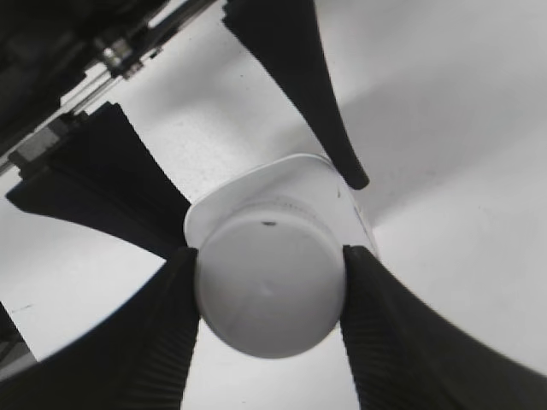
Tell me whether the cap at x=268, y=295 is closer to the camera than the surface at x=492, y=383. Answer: no
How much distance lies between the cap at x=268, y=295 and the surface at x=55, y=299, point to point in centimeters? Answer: 21.9
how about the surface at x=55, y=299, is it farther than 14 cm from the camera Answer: yes
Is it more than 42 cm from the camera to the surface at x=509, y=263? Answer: no
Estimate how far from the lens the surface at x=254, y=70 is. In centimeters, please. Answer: 22.7
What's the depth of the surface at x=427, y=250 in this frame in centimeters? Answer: 23.1
